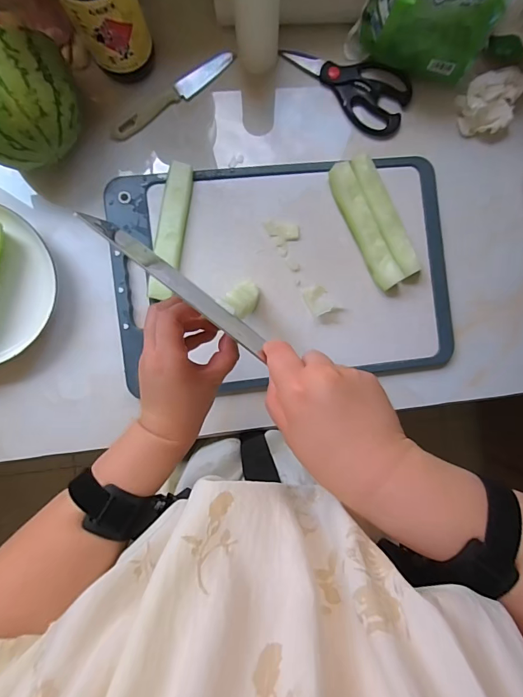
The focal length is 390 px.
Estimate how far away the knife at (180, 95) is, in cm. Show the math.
Edge pixels: (117, 140), (233, 53)
Actual span across the view ≈ 18.6 cm
Apparent span = √((233 − 117)² + (140 − 53)²) = 145 px
Depth = focal length × actual span ÷ apparent span = 390 × 18.6 ÷ 145 = 50.0 cm
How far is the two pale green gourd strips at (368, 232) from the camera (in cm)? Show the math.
Edge pixels: (343, 161), (401, 282)
Actual span across the view ≈ 17.5 cm
Apparent span = √((401 − 343)² + (282 − 161)²) = 134 px
Depth = focal length × actual span ÷ apparent span = 390 × 17.5 ÷ 134 = 50.9 cm
